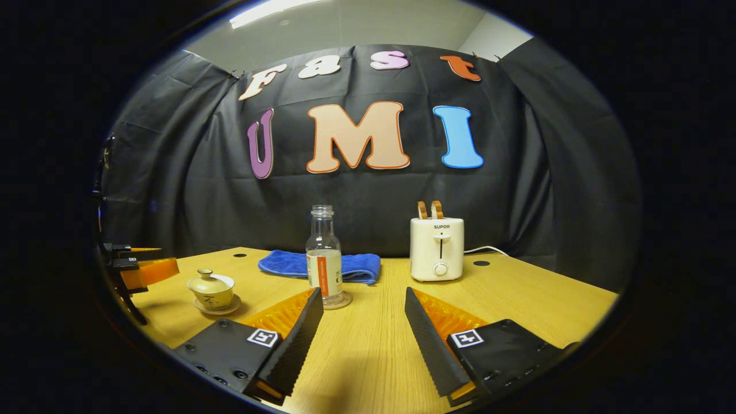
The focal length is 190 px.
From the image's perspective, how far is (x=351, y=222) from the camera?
627 millimetres

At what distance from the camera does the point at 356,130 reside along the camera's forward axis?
0.599 m

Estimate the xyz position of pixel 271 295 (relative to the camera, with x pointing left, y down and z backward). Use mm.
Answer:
(198, 191, -295)

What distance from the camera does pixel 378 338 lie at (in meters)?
0.185

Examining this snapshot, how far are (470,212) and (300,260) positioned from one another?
573 millimetres

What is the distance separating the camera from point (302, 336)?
0.078 metres

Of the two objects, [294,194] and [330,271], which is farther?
[294,194]

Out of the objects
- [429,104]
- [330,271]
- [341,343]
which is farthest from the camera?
[429,104]

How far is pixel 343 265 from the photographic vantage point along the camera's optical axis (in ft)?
1.481

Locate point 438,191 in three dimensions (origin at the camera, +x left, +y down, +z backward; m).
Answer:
(-0.228, -0.079, -0.574)

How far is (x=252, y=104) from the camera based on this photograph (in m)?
0.666

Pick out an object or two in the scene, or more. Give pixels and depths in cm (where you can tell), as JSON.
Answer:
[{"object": "white toaster", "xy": [436, 248], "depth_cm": 36.2}, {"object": "clear water bottle", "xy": [324, 256]}, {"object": "teacup", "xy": [211, 289]}, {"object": "wooden table", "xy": [517, 299]}, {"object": "round coaster", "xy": [340, 304], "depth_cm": 28.1}]

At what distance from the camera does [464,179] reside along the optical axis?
1.823 feet

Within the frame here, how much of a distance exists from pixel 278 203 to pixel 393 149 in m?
0.490

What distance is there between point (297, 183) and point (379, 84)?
56.4cm

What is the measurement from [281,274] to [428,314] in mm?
422

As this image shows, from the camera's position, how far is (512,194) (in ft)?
1.732

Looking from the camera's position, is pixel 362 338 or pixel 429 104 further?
pixel 429 104
